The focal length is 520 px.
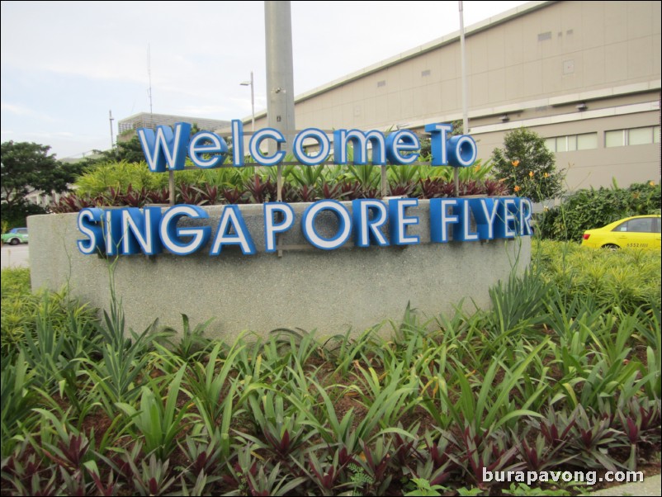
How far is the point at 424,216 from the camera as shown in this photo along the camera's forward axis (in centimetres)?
554

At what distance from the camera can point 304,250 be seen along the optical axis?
5.04 meters

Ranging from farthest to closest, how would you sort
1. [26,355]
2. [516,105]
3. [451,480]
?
[516,105] → [26,355] → [451,480]

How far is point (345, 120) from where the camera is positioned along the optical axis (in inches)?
1665

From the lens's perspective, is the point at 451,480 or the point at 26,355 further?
the point at 26,355

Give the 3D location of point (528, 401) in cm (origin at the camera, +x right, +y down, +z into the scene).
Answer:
(128, 99, 336)

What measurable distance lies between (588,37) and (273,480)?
34.7 m

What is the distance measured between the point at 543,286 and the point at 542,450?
8.84 feet

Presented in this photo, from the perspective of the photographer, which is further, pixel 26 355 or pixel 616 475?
pixel 26 355

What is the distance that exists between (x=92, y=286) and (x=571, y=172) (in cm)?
3120

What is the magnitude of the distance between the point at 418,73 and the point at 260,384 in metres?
37.8

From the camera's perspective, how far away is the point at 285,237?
501 centimetres

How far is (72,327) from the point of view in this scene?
15.5ft

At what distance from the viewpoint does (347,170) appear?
21.6 ft

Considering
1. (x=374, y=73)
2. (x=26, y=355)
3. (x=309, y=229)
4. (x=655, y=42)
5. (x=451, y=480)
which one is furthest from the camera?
(x=374, y=73)

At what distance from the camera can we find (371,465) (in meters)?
2.93

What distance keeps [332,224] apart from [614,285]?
3.21 m

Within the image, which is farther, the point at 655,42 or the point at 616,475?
the point at 655,42

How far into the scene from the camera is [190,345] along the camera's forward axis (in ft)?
15.8

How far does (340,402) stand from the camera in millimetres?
3865

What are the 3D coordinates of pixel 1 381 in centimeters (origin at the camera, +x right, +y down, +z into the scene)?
(-180, 73, 285)

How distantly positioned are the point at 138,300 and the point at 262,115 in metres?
40.3

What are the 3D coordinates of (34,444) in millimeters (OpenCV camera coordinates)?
(-1755, 1160, 3080)
